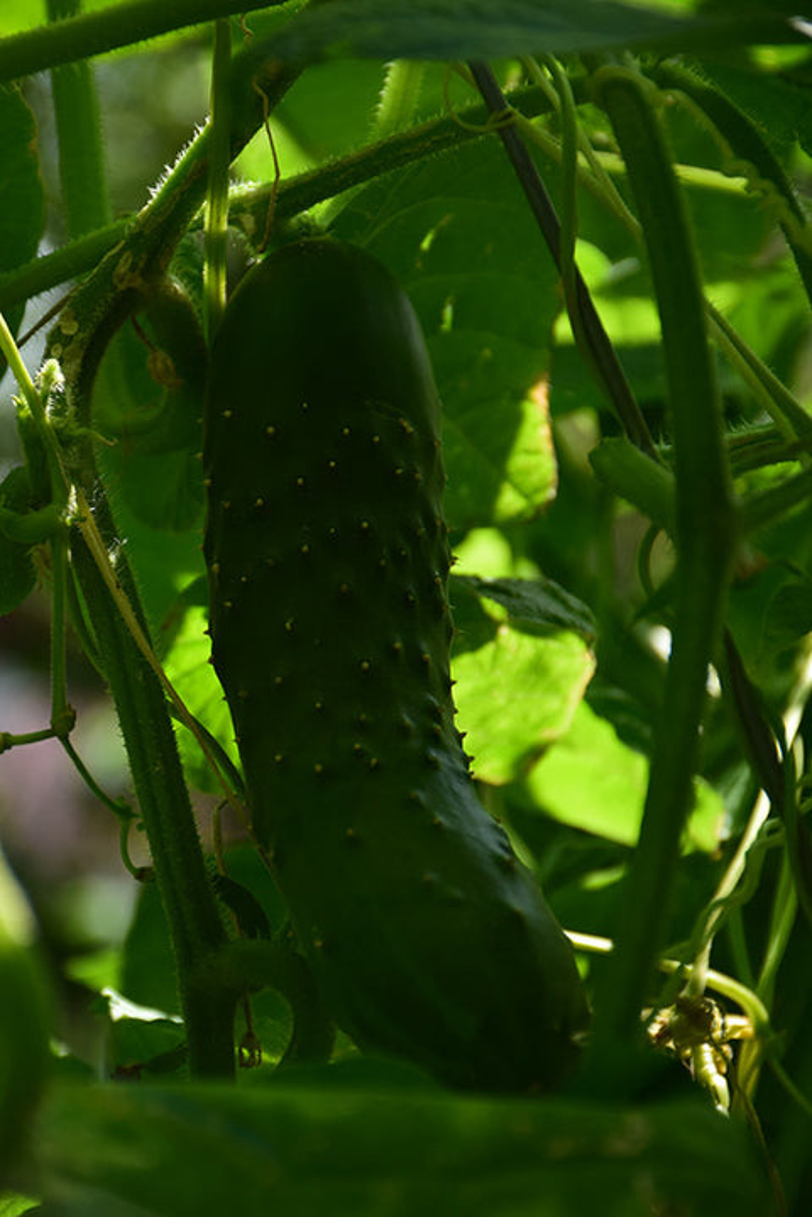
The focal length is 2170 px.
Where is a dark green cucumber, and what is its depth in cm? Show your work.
Pixel: (367, 681)
Endpoints: (273, 254), (455, 1080)
Size in pixels = √((455 - 273)² + (1080 - 254)²) = 846 px
Actual size ≈ 16.3 cm
Distance = focal length × actual size / size in pixels = 2170 × 16.3 / 846 = 41.8 cm
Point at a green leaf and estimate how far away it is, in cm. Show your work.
Pixel: (474, 320)
Endpoints: (437, 158), (518, 517)
Size in pixels = √((518 - 437)² + (517 - 158)²) = 368 px
Actual size ≈ 9.3 cm
Distance = focal length × actual size / size in pixels = 2170 × 9.3 / 368 = 54.8 cm
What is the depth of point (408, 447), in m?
0.436
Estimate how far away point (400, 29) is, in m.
0.338
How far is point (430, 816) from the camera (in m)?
0.399
